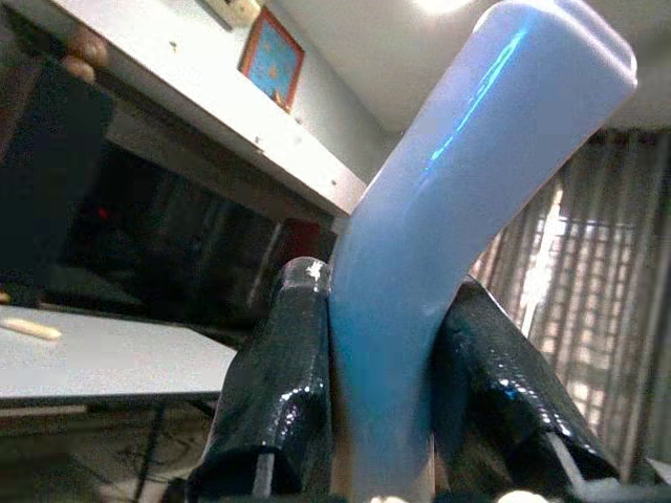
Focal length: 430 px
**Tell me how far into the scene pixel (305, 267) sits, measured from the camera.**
9.0 centimetres

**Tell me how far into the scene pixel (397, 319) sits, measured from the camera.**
6.9 centimetres

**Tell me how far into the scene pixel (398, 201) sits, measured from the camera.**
6.7 centimetres

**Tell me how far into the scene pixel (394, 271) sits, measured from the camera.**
6.7 centimetres

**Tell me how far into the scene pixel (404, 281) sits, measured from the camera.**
6.7 centimetres

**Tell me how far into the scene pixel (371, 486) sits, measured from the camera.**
7.7 centimetres

